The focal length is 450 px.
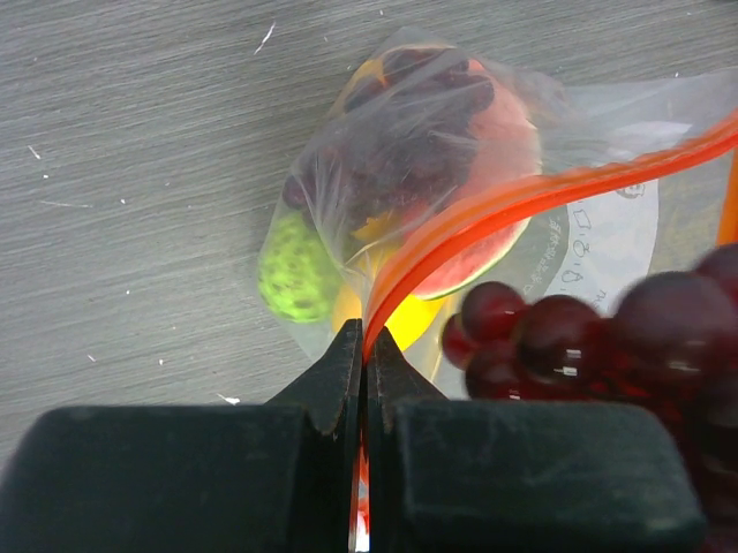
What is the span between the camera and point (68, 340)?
1.211 ft

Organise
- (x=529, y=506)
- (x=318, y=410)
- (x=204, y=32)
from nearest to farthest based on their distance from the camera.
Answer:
(x=529, y=506) → (x=318, y=410) → (x=204, y=32)

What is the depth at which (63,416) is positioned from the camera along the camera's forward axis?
3.5cm

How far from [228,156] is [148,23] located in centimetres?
10.0

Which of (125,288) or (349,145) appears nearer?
(349,145)

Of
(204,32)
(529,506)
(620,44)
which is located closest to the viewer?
(529,506)

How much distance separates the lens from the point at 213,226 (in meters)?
0.350

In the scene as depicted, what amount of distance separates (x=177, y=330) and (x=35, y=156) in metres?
0.163

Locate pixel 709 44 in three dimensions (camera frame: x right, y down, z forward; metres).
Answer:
(0.256, -0.176, 0.336)

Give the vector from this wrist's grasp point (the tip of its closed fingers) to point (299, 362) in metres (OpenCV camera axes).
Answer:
(-0.058, 0.056, 0.241)

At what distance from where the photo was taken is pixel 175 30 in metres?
0.308

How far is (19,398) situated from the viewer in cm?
38.1

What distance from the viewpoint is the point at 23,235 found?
1.119 feet

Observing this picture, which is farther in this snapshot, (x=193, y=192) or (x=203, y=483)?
(x=193, y=192)

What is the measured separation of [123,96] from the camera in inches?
12.50

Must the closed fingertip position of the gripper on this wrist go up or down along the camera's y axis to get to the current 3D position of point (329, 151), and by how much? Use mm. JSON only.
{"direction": "up", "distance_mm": 110}

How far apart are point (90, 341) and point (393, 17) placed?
1.137 ft

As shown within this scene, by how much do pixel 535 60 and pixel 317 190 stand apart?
18.7 centimetres

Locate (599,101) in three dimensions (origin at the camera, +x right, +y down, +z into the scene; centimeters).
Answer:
(17.6, -13.5, 34.3)

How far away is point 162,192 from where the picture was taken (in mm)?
339

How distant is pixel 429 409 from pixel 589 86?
379 millimetres

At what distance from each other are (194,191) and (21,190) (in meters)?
0.126

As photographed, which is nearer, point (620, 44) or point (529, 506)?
point (529, 506)

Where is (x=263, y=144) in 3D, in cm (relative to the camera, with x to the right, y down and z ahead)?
(-7.8, -9.9, 33.5)

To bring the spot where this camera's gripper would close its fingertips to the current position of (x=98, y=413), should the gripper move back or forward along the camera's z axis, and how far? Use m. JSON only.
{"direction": "back", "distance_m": 0.115}

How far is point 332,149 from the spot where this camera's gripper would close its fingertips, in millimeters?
212

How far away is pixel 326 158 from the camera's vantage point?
329mm
